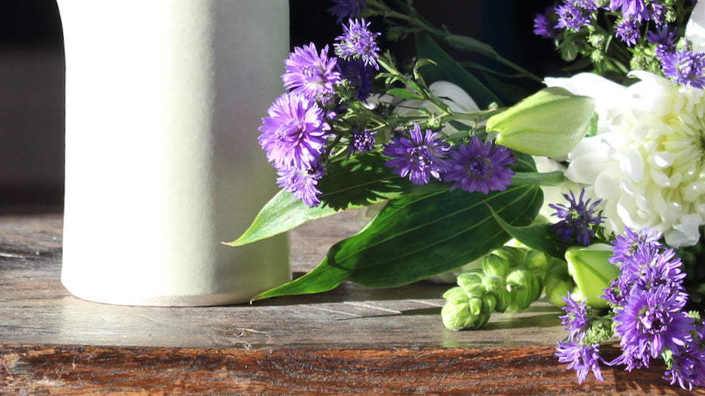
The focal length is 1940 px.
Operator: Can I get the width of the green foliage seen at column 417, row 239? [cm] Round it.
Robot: 3
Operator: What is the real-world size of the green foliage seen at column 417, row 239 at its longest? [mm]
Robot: 121
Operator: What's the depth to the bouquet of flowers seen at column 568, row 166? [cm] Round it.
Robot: 80
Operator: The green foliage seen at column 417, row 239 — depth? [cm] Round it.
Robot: 78
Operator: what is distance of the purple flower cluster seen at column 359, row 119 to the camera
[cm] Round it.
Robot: 76
